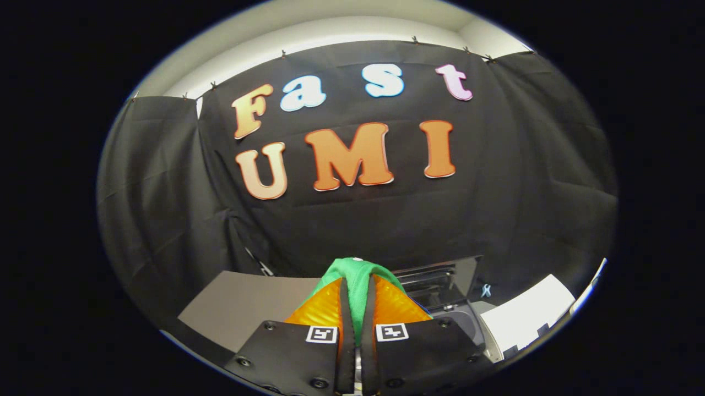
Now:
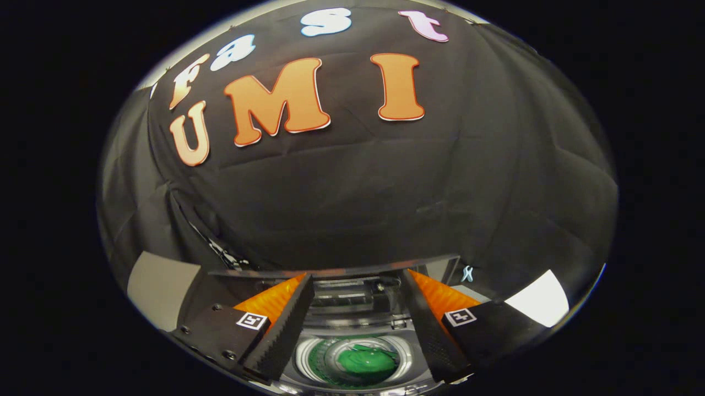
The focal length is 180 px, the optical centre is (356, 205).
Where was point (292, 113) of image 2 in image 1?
[365, 169]
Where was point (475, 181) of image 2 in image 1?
[489, 217]
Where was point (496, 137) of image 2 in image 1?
[504, 181]
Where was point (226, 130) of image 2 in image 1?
[305, 173]
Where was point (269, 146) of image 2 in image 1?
[343, 193]
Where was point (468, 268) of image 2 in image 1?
[486, 286]
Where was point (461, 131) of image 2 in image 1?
[479, 181]
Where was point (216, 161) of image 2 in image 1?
[290, 199]
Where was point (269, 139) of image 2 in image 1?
[344, 188]
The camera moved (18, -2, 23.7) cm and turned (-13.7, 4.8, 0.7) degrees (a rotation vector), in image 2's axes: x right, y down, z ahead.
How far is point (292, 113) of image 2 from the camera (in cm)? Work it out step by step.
Match in image 1: (365, 169)
Lens distortion: too large to triangulate
Depth by eye: about 49.4 cm
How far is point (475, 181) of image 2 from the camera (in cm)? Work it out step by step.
Match in image 1: (489, 217)
Lens distortion: too large to triangulate
Depth by eye: about 65.6 cm
